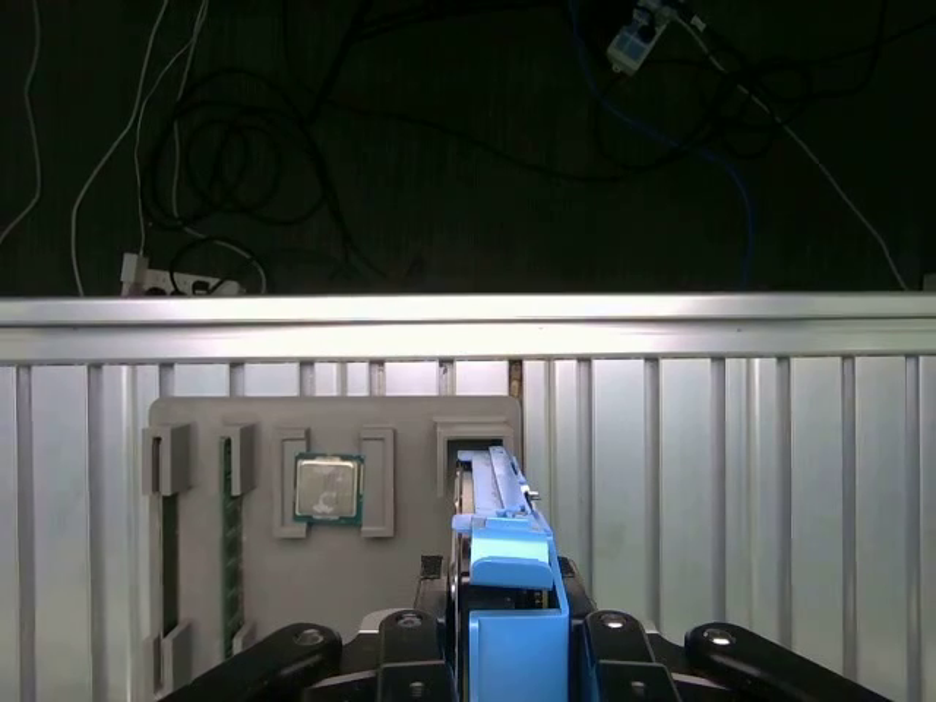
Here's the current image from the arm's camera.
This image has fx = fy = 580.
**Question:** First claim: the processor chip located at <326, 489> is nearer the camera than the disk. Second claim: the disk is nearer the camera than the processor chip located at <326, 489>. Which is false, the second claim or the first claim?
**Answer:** the first claim

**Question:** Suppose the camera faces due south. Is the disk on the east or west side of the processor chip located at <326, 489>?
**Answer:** west

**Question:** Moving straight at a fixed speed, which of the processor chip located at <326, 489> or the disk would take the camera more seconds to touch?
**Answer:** the processor chip

